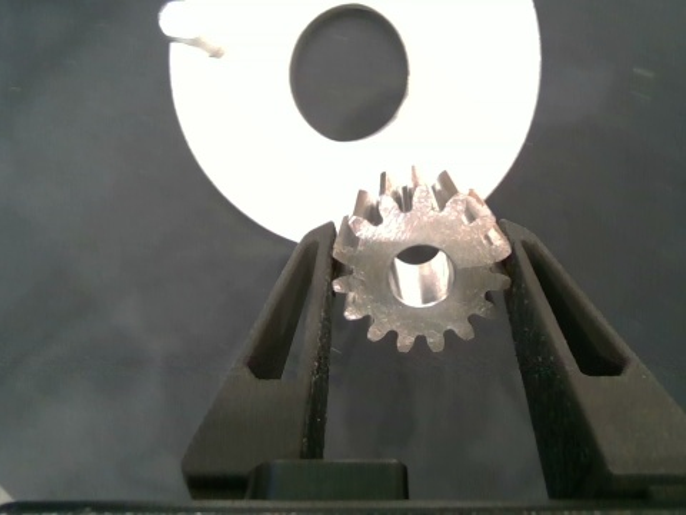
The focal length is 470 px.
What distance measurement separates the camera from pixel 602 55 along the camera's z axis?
16.7 cm

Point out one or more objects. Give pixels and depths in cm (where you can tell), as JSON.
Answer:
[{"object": "disc", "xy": [495, 86], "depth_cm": 16.8}, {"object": "gear", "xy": [418, 272]}]

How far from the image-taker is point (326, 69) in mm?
183

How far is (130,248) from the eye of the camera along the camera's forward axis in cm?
21.5

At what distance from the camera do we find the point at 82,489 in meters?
0.25

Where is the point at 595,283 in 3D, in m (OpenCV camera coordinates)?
(0.105, 0.011, 0.186)

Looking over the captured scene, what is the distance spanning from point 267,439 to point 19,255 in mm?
212

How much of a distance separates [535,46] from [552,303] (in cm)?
11.4

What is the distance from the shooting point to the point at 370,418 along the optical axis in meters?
0.22

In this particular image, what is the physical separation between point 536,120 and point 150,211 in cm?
16.6

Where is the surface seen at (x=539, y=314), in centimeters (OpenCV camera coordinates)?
(3.8, 1.1, 8.7)

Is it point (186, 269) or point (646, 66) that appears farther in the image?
point (186, 269)

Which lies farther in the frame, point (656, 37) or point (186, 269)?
point (186, 269)

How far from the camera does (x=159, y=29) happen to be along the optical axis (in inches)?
7.53

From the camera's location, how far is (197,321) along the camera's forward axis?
0.22 m

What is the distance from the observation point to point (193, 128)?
188 millimetres

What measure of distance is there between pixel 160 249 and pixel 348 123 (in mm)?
101

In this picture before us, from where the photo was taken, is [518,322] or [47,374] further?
[47,374]
